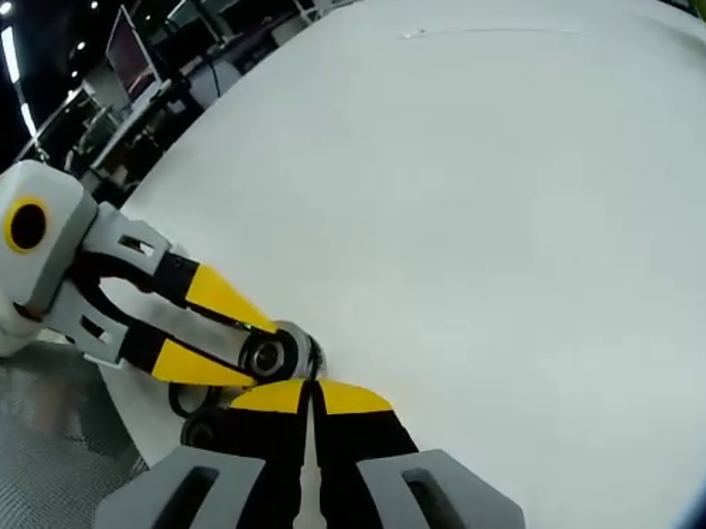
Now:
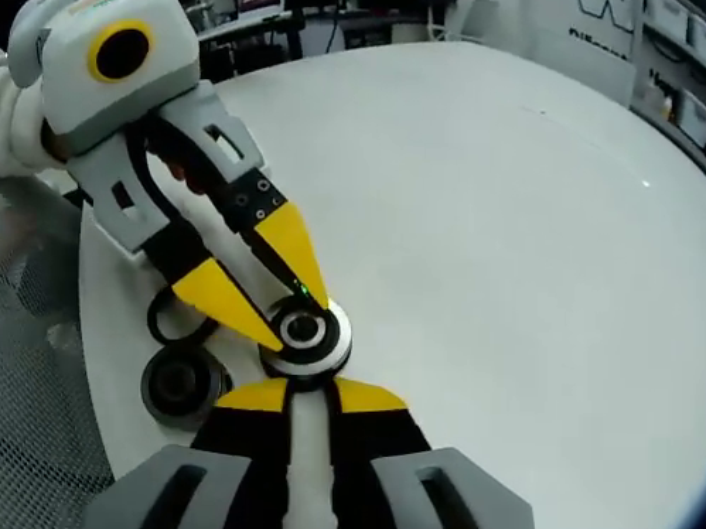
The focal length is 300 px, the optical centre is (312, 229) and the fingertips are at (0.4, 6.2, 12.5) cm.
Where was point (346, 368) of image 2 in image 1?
[323, 367]
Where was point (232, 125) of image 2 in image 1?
[136, 227]
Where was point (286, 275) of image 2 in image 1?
[231, 322]
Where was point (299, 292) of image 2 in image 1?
[249, 329]
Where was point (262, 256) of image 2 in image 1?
[210, 316]
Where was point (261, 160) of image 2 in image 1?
[167, 243]
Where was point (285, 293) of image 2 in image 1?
[245, 334]
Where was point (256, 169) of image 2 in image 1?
[167, 251]
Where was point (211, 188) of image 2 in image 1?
[149, 284]
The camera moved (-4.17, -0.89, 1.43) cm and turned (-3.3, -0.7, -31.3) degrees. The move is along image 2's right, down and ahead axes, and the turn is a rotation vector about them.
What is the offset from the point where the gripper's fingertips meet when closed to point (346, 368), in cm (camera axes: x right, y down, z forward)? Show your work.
In image 1: (323, 367)
Lens distortion: too large to triangulate
Depth ≈ 12.7 cm
Right of the camera ≈ 1.6 cm
Down from the camera ≈ 6.4 cm
Offset = (right, down, depth) − fingertips = (1.6, 6.4, 12.7) − (0.4, 6.2, 12.5) = (1.2, 0.2, 0.2) cm
Would the fingertips close on that exact spot? yes
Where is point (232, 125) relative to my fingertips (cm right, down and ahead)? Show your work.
In image 1: (136, 227)
Lens distortion: too large to triangulate
Depth ≈ 13.4 cm
Right of the camera ≈ -3.8 cm
Down from the camera ≈ -5.0 cm
Offset = (right, down, depth) − fingertips = (-3.8, -5.0, 13.4) − (0.4, 6.2, 12.5) = (-4.2, -11.2, 0.9) cm
Would the fingertips close on that exact spot? no
